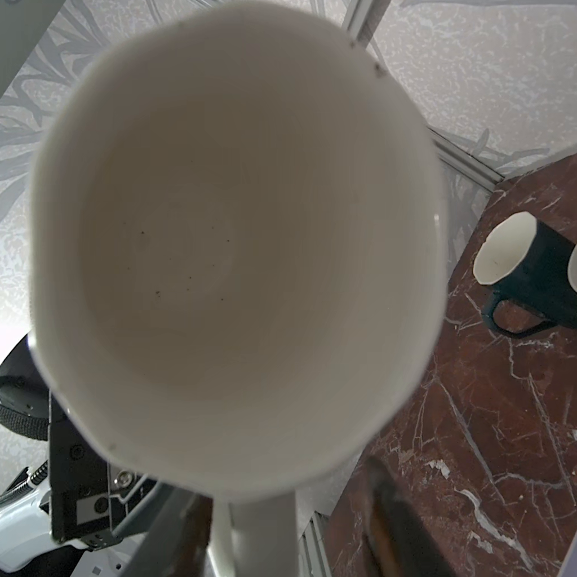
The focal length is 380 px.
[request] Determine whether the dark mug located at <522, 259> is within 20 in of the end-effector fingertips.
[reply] Yes.
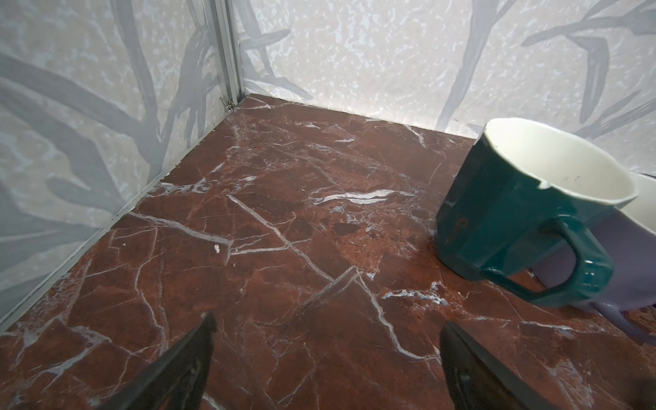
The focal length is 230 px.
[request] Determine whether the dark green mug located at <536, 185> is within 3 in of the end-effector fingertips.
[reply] No.
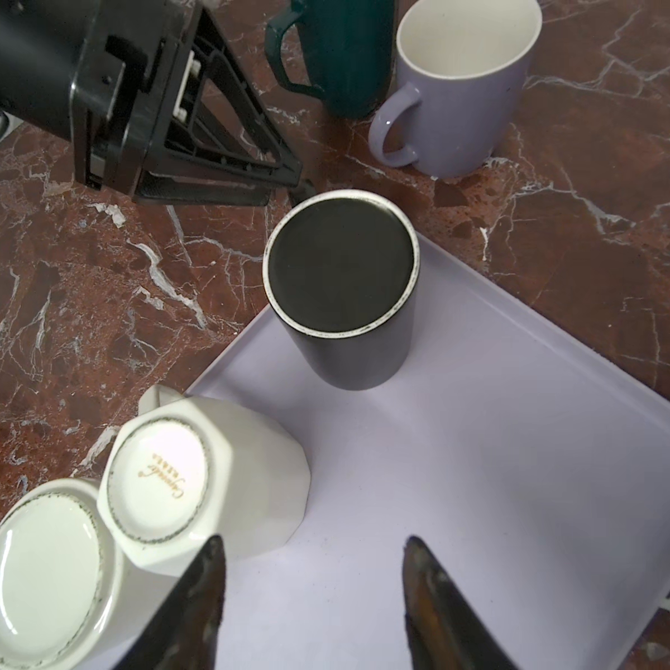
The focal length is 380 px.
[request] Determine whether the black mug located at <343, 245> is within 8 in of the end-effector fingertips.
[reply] Yes.
